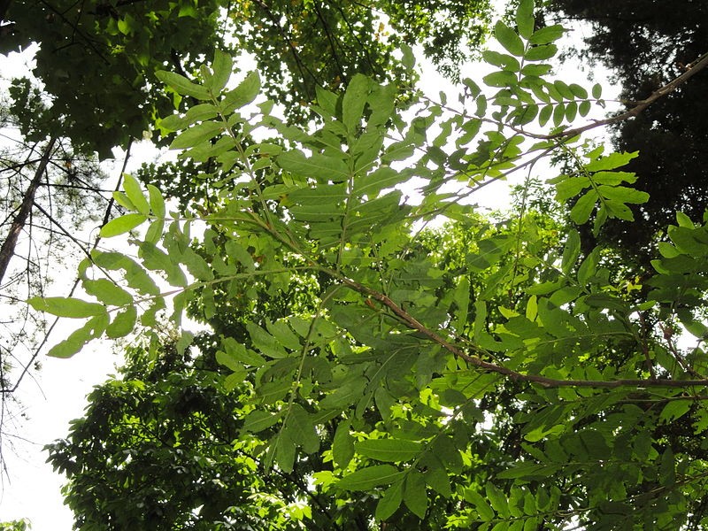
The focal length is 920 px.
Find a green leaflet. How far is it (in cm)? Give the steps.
Location: (66, 307)
Edges: (27, 302), (105, 311)
Size in the image = sqrt((105 - 27)**2 + (311 - 302)**2) = 79 px
True size ~ 8.0 cm
Distance = focal length * true size / size in the image = 920 * 8.0 / 79 = 93.2 cm
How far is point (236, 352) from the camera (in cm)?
113.9
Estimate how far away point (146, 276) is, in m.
0.98
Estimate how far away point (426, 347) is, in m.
1.04
